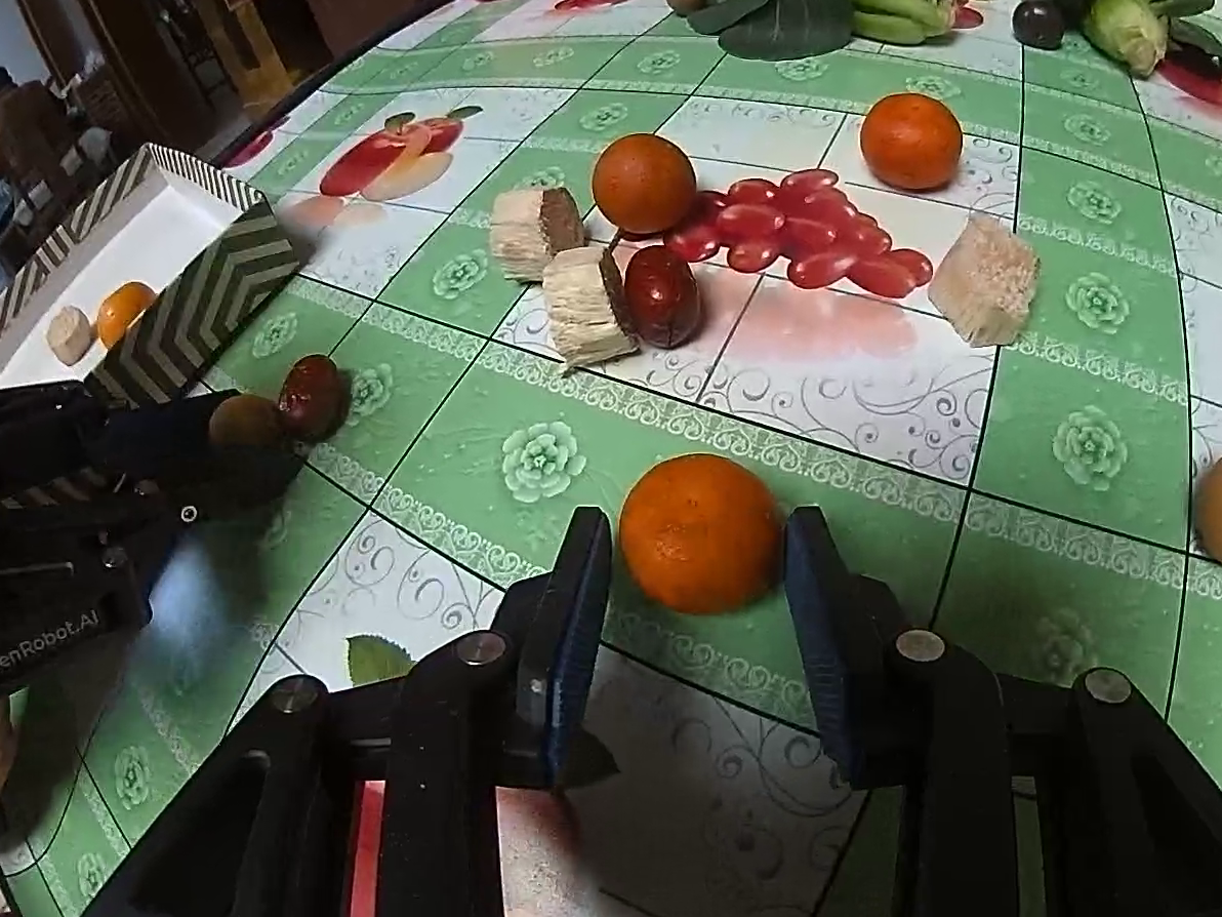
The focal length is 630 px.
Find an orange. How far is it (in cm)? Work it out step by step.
Position in the image: (700, 529)
Edges: (618, 533), (780, 533)
Apparent size = 780 - 618 = 162 px
Real size: about 3.0 cm
Depth = focal length * real size / apparent size = 630 * 3.0 / 162 = 11.7 cm
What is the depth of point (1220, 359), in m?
0.133
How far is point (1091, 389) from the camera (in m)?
0.136
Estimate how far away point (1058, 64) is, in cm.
24.0
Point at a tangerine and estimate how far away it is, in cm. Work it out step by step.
Position in the image: (643, 183)
Edges: (608, 147), (681, 221)
Apparent size = sqrt((681 - 608)^2 + (221 - 147)^2) = 104 px
Real size: about 3.1 cm
Depth = focal length * real size / apparent size = 630 * 3.1 / 104 = 18.8 cm
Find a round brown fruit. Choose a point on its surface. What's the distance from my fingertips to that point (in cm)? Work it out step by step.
Where the fingertips would meet: pixel (691, 543), depth: about 12.9 cm
Round brown fruit: pixel (660, 289), depth: about 15.4 cm
Ahead = object depth - fingertip depth = 15.4 - 12.9 = 2.5 cm
Right of the fingertips: about -0.7 cm
Down from the fingertips: about -5.6 cm
Straight-line distance = sqrt(ahead^2 + right^2 + down^2) = sqrt(2.5^2 + (-0.7)^2 + (-5.6)^2) = 6.2 cm
